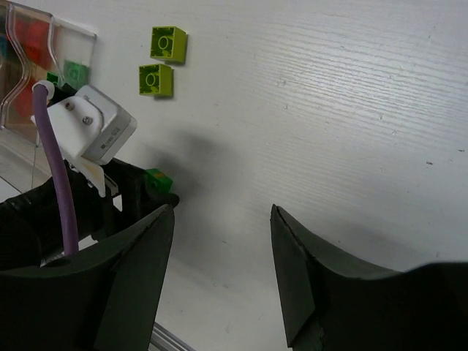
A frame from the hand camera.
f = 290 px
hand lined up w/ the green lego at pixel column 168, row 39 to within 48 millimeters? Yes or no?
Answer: no
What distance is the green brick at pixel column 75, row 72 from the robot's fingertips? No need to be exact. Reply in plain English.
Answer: My estimate: 360 millimeters.
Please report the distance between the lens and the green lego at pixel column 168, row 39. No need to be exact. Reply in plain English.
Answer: 298 millimeters.
